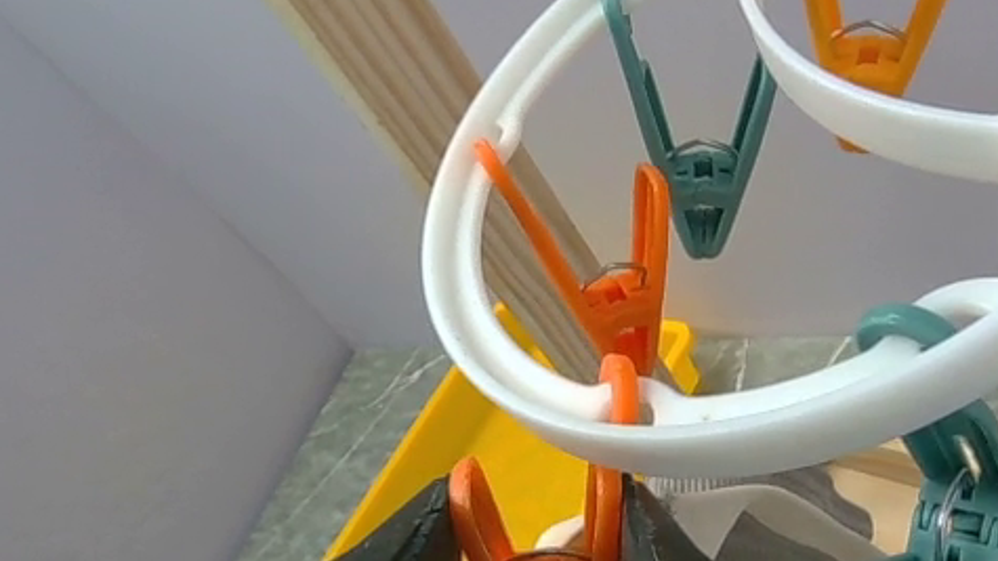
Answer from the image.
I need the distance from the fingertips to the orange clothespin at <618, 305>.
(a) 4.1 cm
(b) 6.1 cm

(a) 4.1 cm

